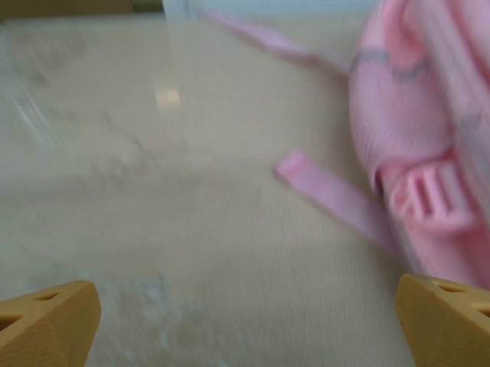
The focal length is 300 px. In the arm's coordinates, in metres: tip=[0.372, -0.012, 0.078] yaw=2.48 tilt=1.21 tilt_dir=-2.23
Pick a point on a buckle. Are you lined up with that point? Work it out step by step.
Buckle: at (432, 199)
Where the gripper would land if it went straight down: (244, 343)
Error right in the image ~ 0.087 m
Error up in the image ~ 0.049 m
Image right, in the arm's axes = (cos(yaw), sin(yaw)) = (cos(2.48), sin(2.48)) = (-0.789, 0.614)
Image up, in the arm's axes = (-sin(yaw), cos(yaw)) = (-0.614, -0.789)
Move = error right * image right + error up * image up = 0.087 * (-0.789, 0.614) + 0.049 * (-0.614, -0.789) = (-0.099, 0.015) m
New position = tip + move = (0.372, -0.012) + (-0.099, 0.015) = (0.273, 0.003) m
Length of the move = sqrt((-0.099)**2 + 0.015**2) = 0.100 m
Lined up (within 0.02 m)? 0.100 >= 0.02, so no
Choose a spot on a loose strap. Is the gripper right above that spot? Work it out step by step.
Loose strap: at (337, 199)
Where the gripper would land if it went straight down: (244, 343)
Error right in the image ~ 0.059 m
Error up in the image ~ 0.084 m
Image right, in the arm's axes = (cos(yaw), sin(yaw)) = (cos(2.48), sin(2.48)) = (-0.789, 0.614)
Image up, in the arm's axes = (-sin(yaw), cos(yaw)) = (-0.614, -0.789)
Move = error right * image right + error up * image up = 0.059 * (-0.789, 0.614) + 0.084 * (-0.614, -0.789) = (-0.098, -0.030) m
New position = tip + move = (0.372, -0.012) + (-0.098, -0.030) = (0.274, -0.042) m
Length of the move = sqrt((-0.098)**2 + (-0.030)**2) = 0.102 m
Lined up (within 0.02 m)? 0.102 >= 0.02, so no
